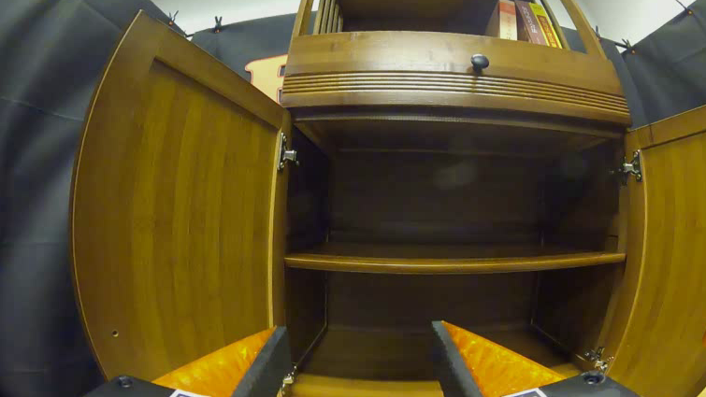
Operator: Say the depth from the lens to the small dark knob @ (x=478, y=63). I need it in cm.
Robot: 35.0 cm.
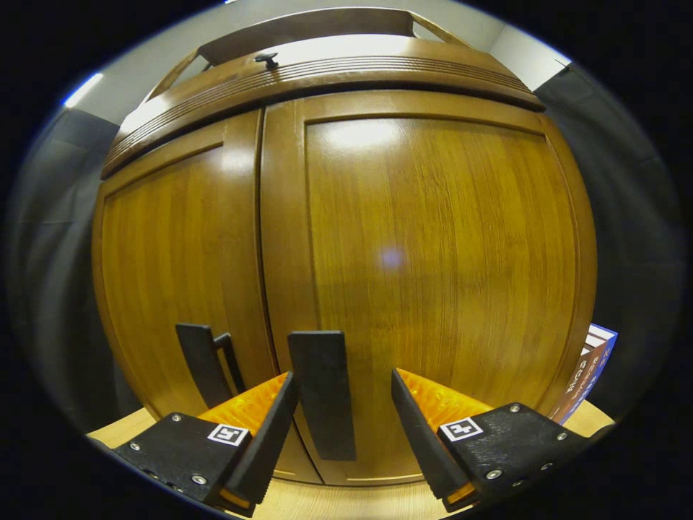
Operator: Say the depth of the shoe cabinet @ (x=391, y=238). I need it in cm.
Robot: 14.3 cm.
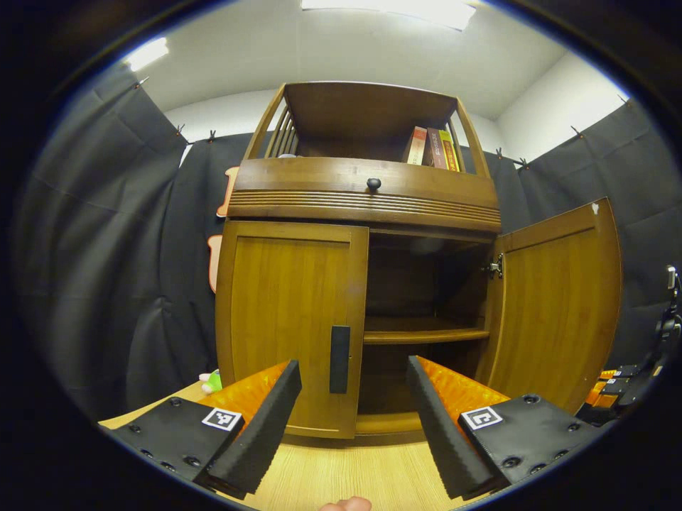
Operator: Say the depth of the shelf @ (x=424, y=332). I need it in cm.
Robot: 41.5 cm.
